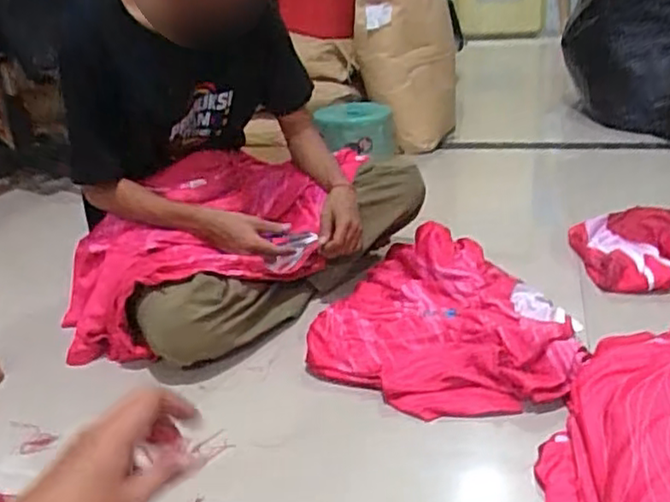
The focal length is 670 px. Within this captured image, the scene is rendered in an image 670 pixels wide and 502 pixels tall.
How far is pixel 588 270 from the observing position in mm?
1398

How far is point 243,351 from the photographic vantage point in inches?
42.70

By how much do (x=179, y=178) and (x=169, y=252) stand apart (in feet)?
0.708

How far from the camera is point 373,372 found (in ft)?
3.229

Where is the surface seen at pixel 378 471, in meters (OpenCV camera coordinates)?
(0.055, 0.282, 0.850)

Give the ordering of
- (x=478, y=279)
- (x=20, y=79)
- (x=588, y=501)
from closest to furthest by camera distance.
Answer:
(x=588, y=501), (x=478, y=279), (x=20, y=79)

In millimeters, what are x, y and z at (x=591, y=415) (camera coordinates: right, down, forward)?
(308, 197, 790)

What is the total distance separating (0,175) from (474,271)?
2058 millimetres

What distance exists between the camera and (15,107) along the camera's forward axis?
246.9cm

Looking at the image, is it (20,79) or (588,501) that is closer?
(588,501)

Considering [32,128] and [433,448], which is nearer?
[433,448]

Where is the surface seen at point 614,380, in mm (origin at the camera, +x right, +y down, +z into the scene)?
(351, 162, 825)

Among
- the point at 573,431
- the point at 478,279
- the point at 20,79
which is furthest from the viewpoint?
the point at 20,79

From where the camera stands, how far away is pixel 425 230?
1343 mm

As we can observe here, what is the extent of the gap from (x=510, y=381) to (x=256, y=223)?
1.723 feet

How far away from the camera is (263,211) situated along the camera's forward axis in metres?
1.319

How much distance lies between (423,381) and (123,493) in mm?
583

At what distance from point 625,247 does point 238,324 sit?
0.861 meters

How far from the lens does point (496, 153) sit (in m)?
2.576

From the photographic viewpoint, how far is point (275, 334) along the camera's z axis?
1.145 m

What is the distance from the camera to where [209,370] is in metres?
1.065

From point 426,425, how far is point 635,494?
1.010 ft
